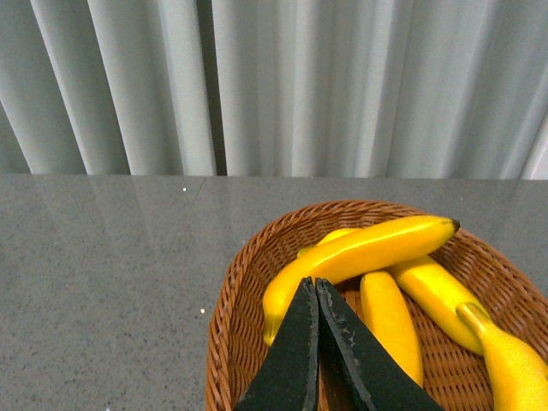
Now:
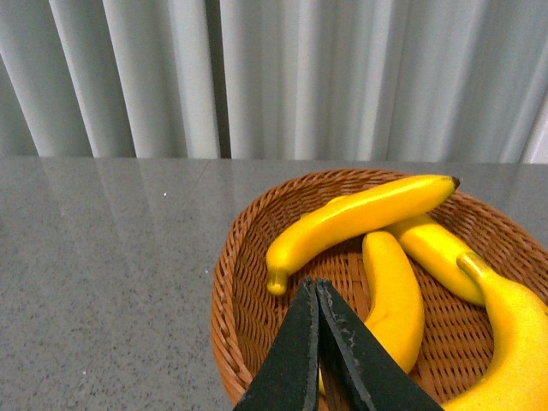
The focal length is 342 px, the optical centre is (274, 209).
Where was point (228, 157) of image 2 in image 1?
[224, 174]
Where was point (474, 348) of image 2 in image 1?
[474, 403]
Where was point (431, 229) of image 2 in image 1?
[431, 270]
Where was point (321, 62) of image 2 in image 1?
[319, 79]
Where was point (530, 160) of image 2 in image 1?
[530, 176]
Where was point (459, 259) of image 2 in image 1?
[458, 309]
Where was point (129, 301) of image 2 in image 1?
[124, 347]
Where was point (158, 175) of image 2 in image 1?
[153, 196]
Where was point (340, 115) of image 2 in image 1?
[338, 131]
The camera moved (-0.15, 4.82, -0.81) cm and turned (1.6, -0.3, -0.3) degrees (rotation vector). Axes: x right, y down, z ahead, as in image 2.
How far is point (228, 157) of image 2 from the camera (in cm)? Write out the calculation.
In image 1: (224, 174)
Lens distortion: small
Corrected for the turn = (224, 174) rotated by (-1.6, 0.3, 0.3) degrees = (226, 183)
Shift in y = 183 - 157 = 26 px
Pixels from centre = 183 - 209 = -26 px
Depth = (focal length * move down - pixels from centre * move ahead) / shift = (342 * 4.82 - (-26) * (-0.81)) / 26 = (1648.44 - 21.06) / 26 = 1627.38 / 26 = 62.6 cm
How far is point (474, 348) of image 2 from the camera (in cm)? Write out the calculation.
In image 1: (474, 403)
Lens distortion: small
Corrected for the turn = (474, 403) rotated by (-1.6, 0.3, 0.3) degrees = (479, 418)
Shift in y = 418 - 348 = 70 px
Pixels from centre = 418 - 209 = 209 px
Depth = (focal length * move down - pixels from centre * move ahead) / shift = (342 * 4.82 - 209 * (-0.81)) / 70 = (1648.44 - (-169.29)) / 70 = 1817.73 / 70 = 26.0 cm
